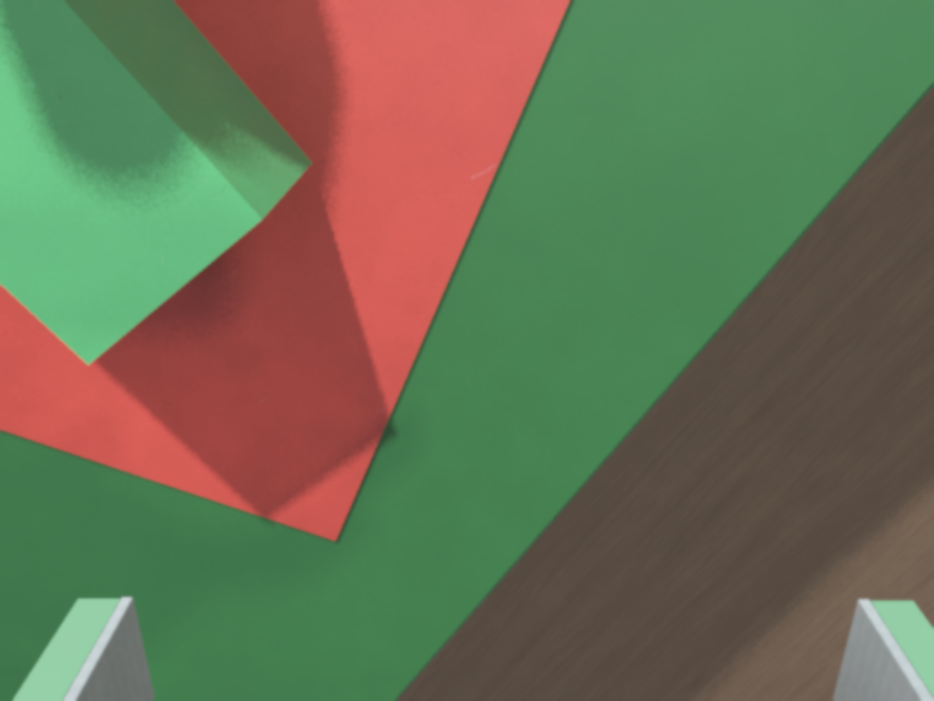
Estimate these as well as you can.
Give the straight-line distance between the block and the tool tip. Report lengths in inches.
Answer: 5.1 inches
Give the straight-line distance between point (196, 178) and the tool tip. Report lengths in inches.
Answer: 4.8 inches
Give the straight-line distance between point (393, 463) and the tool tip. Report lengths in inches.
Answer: 7.2 inches
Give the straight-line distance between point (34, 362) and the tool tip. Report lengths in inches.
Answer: 8.6 inches
